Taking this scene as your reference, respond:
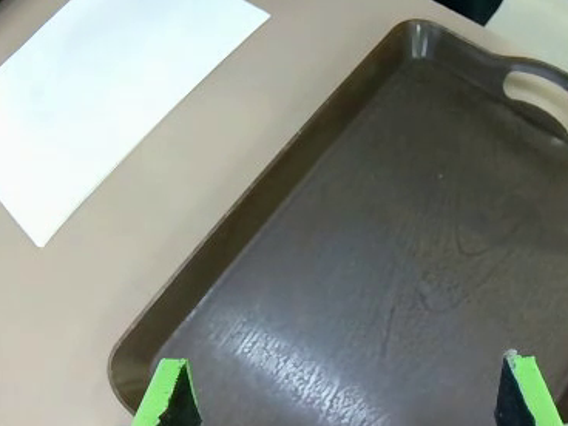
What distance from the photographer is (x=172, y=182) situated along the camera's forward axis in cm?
44.2

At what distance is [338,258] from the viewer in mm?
399

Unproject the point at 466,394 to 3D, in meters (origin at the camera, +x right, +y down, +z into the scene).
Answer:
(0.121, 0.124, 0.349)

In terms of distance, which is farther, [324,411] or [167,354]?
[167,354]

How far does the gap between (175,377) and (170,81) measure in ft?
1.30

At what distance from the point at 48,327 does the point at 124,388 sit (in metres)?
0.09

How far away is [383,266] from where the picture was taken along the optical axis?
0.39 metres

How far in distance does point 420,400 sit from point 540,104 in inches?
10.18

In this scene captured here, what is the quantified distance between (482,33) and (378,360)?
0.30 meters

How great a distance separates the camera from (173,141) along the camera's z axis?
0.46 m

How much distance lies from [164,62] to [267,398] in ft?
1.01

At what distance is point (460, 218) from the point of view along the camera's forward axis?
1.304 feet

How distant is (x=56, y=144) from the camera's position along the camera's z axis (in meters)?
0.48

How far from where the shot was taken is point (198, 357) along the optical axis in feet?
1.26

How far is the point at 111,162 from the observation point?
46.0 centimetres

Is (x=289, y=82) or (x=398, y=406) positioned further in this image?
(x=289, y=82)

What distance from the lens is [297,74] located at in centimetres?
46.6

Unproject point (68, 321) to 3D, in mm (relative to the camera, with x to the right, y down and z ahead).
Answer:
(-170, 85, 410)

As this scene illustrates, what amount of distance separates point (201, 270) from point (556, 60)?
153.3 cm

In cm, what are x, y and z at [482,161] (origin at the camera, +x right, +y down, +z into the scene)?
(15.3, -4.0, 41.3)

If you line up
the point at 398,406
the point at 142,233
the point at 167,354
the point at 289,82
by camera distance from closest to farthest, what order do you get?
the point at 398,406 < the point at 167,354 < the point at 142,233 < the point at 289,82

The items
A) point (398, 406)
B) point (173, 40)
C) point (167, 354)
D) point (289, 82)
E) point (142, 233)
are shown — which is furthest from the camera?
point (173, 40)

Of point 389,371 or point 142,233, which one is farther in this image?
point 142,233
